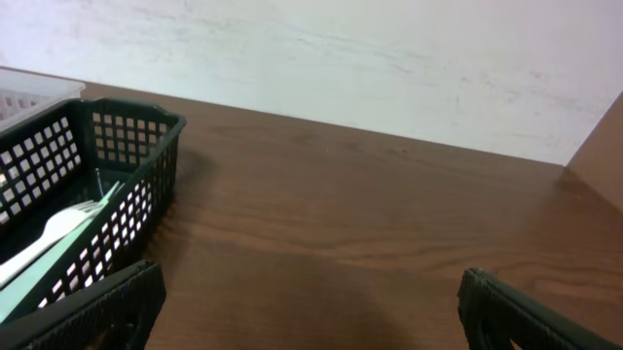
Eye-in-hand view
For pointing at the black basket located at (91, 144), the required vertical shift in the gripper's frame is down.
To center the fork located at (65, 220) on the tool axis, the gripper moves 22cm left and 9cm down.
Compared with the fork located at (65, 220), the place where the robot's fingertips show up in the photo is lower.
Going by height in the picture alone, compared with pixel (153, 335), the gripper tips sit higher.
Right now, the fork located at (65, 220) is 29cm from the gripper tips.
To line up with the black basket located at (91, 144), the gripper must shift left.
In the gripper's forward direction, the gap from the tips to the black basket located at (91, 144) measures 26cm.
